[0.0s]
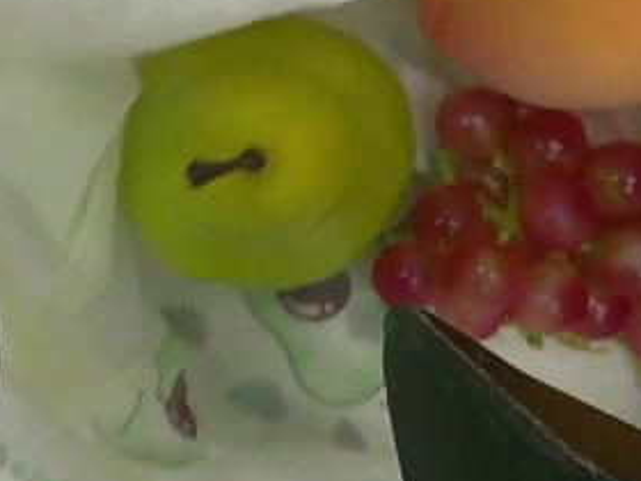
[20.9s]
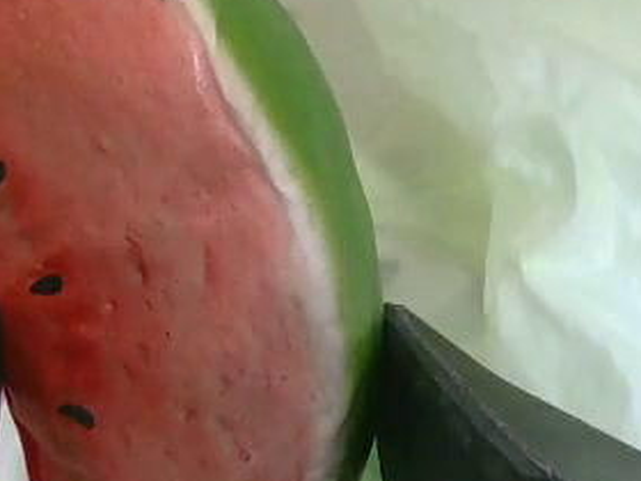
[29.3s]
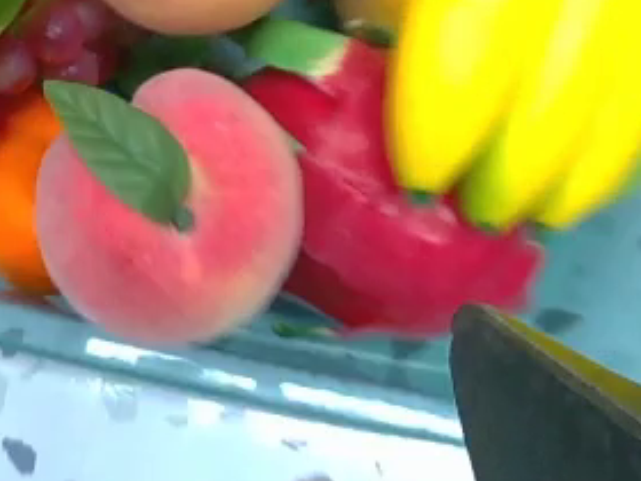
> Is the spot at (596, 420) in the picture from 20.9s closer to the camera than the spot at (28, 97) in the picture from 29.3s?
yes
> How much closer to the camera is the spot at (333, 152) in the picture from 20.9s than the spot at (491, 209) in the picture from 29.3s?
143 millimetres
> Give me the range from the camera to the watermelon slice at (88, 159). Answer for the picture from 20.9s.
119 millimetres
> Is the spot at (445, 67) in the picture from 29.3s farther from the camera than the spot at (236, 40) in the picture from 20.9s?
yes
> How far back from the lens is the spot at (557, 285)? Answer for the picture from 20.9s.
211 millimetres
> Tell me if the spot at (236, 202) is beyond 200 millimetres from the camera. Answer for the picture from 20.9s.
no
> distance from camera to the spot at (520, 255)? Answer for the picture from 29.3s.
296 millimetres
